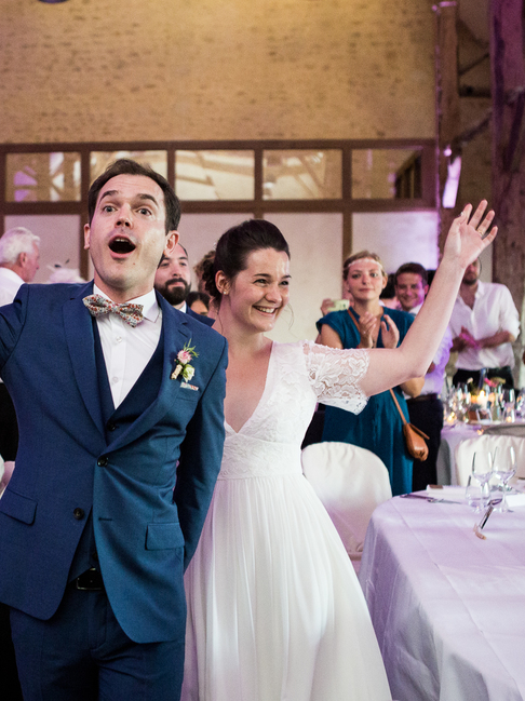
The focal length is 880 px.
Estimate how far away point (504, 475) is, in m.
2.617
